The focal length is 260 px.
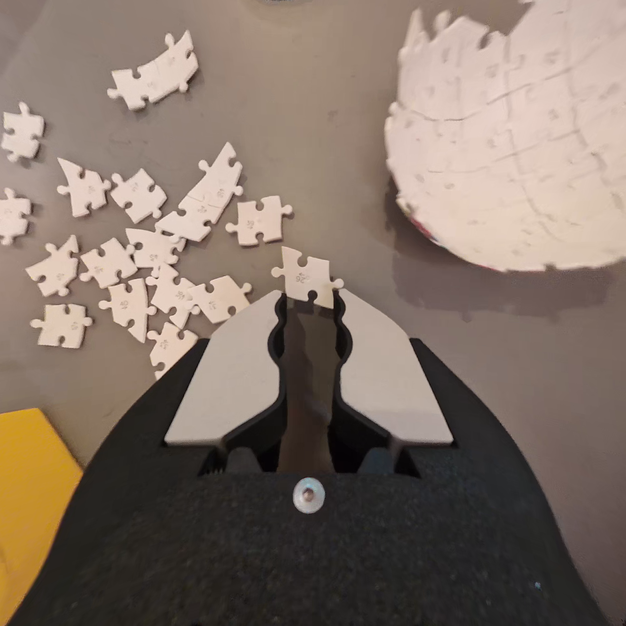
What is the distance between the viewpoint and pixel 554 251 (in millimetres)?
112

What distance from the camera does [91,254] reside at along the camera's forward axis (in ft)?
0.556

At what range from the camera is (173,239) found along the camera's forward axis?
158 mm

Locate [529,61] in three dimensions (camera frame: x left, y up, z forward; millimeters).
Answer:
(-100, 116, 121)

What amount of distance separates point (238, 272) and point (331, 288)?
0.059m

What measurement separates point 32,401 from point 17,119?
0.191m

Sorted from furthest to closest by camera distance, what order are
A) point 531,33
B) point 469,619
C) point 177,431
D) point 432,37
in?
point 432,37 → point 531,33 → point 177,431 → point 469,619

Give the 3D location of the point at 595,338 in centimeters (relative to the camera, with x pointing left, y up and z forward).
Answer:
(-15.4, -1.4, 14.3)

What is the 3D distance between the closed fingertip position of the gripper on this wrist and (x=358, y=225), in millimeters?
54

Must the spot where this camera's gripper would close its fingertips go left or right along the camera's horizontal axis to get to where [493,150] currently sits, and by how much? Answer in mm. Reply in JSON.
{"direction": "right", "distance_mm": 93}

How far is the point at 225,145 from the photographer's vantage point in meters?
0.159

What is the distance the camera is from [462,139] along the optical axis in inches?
5.23

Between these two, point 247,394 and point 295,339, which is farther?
point 295,339

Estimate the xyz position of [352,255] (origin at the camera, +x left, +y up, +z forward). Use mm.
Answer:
(-24, 34, 158)

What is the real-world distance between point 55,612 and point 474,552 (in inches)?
2.48

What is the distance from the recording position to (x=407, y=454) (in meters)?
0.061

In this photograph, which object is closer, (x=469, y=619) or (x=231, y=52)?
(x=469, y=619)

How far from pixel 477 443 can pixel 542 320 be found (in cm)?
12.6

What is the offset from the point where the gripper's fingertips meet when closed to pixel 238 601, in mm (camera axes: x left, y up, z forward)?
(9, -51, -105)

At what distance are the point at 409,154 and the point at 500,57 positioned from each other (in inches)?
2.31

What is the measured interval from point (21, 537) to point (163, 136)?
22.7 centimetres

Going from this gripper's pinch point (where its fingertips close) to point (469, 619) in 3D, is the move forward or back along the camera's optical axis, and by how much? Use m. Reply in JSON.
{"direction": "back", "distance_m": 0.107}

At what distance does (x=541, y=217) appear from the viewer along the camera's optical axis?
0.405 ft

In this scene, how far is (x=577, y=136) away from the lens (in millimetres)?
123

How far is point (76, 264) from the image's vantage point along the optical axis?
0.171 meters

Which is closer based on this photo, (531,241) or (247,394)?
(247,394)

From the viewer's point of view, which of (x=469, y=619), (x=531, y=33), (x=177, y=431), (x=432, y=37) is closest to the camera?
(x=469, y=619)
